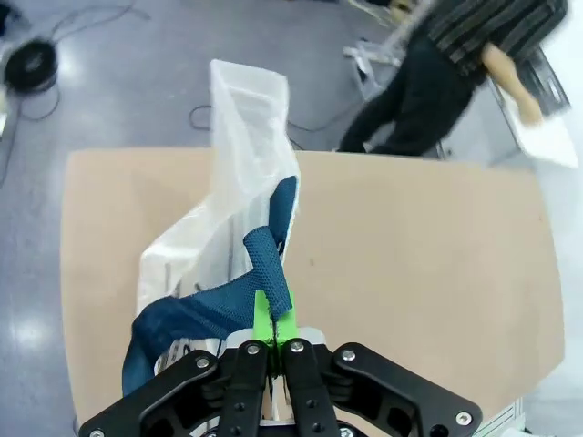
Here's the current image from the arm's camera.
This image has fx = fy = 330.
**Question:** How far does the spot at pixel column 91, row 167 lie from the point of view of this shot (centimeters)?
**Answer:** That's 42.9 cm.

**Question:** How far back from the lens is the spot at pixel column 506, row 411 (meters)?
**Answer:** Approximately 0.726 m.

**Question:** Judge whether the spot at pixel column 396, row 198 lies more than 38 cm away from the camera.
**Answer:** Yes.

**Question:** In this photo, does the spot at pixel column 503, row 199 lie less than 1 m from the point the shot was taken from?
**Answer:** Yes.

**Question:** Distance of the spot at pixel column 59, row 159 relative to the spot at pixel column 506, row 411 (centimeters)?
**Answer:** The distance is about 195.9 cm.

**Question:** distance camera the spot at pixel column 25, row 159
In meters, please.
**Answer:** The camera is 1.156 m from the spot at pixel column 25, row 159.

